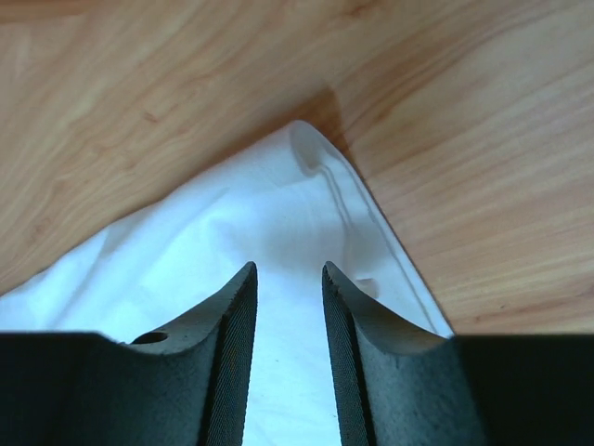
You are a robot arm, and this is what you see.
From the fingertips, the distance to the cloth at pixel <285, 206> comes to 6 centimeters.
